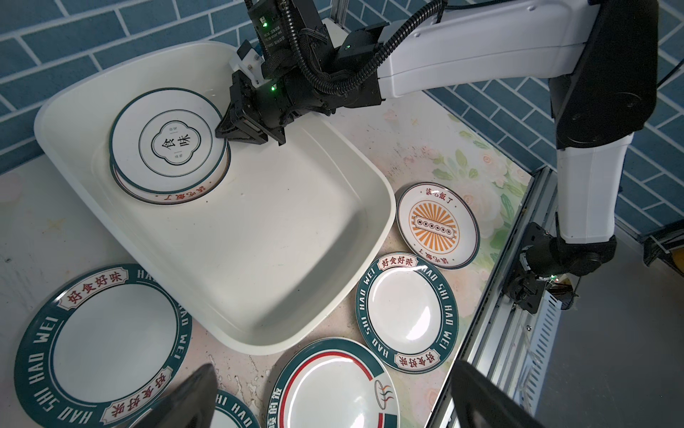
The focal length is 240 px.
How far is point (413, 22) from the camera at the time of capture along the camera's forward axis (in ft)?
0.729

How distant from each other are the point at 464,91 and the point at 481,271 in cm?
48.0

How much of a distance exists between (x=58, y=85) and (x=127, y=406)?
44.4 cm

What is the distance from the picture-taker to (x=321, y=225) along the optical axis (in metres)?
0.432

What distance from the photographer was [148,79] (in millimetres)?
397

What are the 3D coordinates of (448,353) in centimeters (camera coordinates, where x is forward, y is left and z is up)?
(39.4, -19.1, -18.4)

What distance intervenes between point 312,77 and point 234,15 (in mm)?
399

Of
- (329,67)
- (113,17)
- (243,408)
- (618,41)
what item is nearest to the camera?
(618,41)

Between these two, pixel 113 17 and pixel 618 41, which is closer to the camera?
pixel 618 41

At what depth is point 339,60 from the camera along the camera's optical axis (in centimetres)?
26.7

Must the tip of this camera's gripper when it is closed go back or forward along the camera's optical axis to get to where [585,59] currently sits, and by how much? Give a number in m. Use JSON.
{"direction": "forward", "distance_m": 0.095}

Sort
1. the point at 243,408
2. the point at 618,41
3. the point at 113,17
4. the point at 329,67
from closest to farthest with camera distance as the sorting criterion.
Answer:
the point at 618,41, the point at 329,67, the point at 243,408, the point at 113,17

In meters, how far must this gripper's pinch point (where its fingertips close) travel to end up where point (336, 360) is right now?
0.291

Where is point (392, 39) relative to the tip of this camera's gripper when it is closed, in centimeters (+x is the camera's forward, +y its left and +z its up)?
(13.6, -5.8, 22.5)

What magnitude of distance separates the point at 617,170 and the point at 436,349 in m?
0.309

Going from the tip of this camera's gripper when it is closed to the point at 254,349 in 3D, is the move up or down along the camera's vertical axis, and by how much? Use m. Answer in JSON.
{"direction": "down", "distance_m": 0.068}

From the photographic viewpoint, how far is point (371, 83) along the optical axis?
26.5 centimetres

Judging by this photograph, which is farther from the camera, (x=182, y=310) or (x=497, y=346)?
(x=497, y=346)

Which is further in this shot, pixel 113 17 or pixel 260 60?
pixel 113 17

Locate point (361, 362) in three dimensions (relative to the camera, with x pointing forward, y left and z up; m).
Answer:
(0.362, -0.043, -0.181)

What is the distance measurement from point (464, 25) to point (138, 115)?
0.489 metres

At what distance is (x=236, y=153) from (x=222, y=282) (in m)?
0.227

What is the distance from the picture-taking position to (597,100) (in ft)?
0.671

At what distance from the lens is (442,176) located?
1.839 ft

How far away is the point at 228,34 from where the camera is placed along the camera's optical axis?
52.1cm

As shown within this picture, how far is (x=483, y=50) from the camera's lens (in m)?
0.214

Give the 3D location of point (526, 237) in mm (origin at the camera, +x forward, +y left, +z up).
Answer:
(526, -424, -7)
